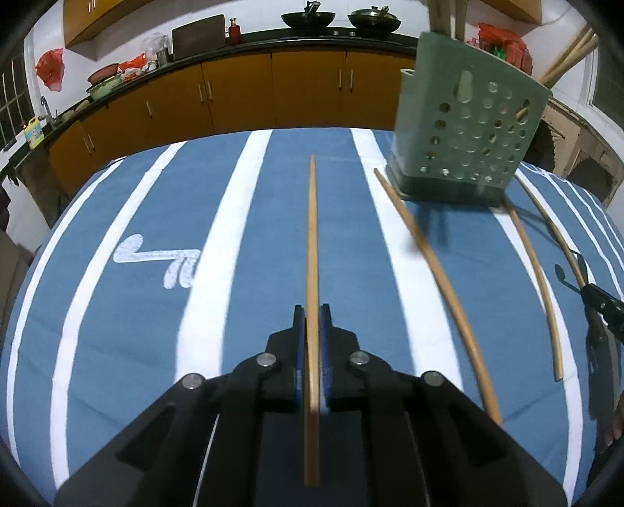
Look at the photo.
Relative to the camera, point [346, 131] sits at a depth of 28.2 centimeters.
Of point [241, 239] and point [297, 382], the one with the larger depth is point [241, 239].
Of the long wooden chopstick at [312, 234] and point [228, 313], the camera is closer to point [228, 313].
The real-world distance between the grey-green perforated utensil holder at [468, 133] and point [241, 239] is approximately 19.2 centimeters.
